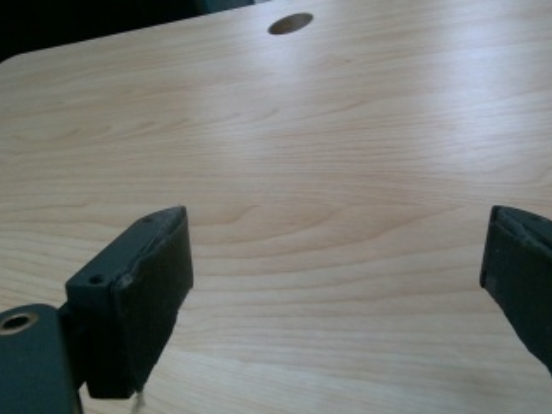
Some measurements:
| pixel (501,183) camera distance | 6.8 in |
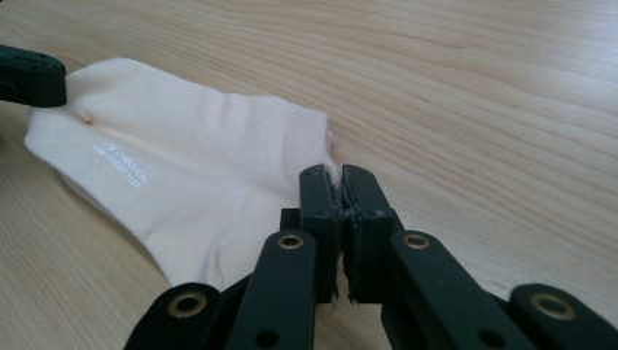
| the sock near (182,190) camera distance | 4.8 in |
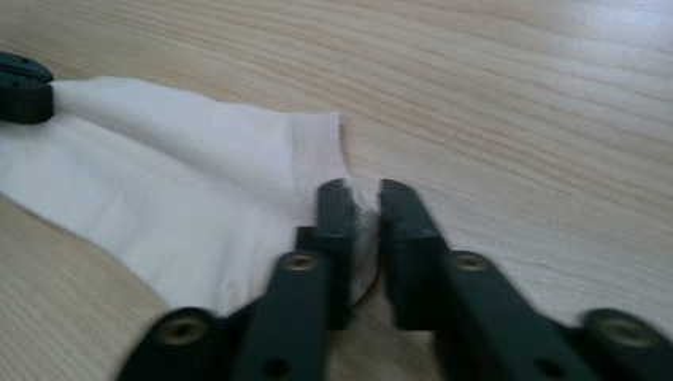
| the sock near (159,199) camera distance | 4.8 in |
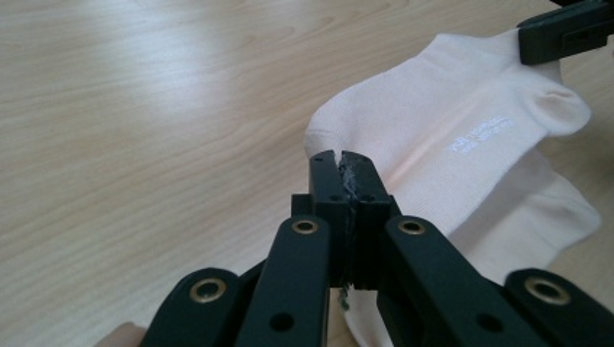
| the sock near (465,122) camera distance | 6.0 in |
